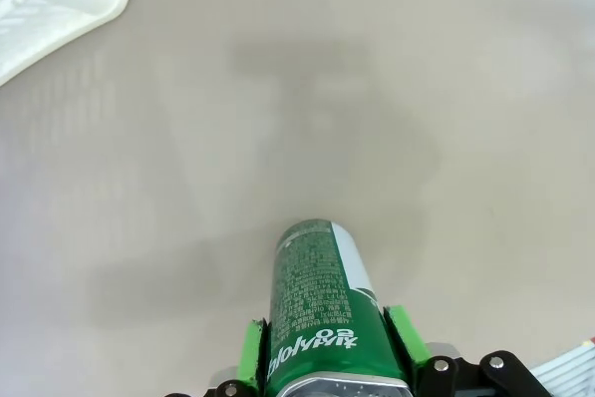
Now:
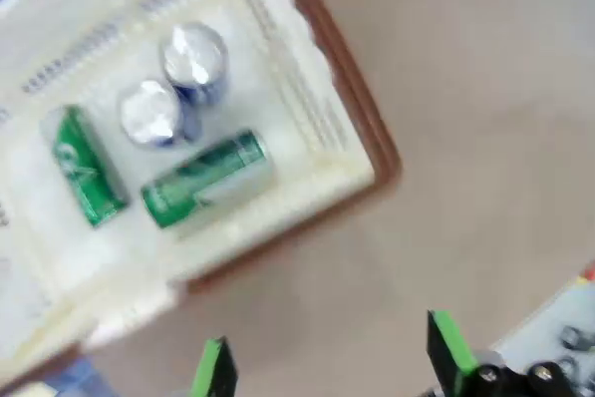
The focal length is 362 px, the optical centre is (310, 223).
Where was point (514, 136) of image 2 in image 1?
[569, 59]
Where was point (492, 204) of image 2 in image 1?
[502, 167]
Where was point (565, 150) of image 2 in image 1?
out of view
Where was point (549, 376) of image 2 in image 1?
on the gripper
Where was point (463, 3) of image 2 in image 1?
out of view
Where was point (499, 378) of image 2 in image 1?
on the gripper
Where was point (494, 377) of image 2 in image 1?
on the gripper
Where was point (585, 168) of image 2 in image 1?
out of view
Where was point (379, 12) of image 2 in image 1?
out of view
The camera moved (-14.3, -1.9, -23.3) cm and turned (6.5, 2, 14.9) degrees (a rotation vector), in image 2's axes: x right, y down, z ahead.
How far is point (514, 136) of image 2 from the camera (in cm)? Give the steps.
Same point in image 1: (569, 59)
Lens distortion: too large to triangulate
Estimated depth ≈ 46.1 cm
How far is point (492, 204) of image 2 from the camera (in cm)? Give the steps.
Same point in image 1: (502, 167)
Lens distortion: too large to triangulate
Estimated depth ≈ 47.0 cm
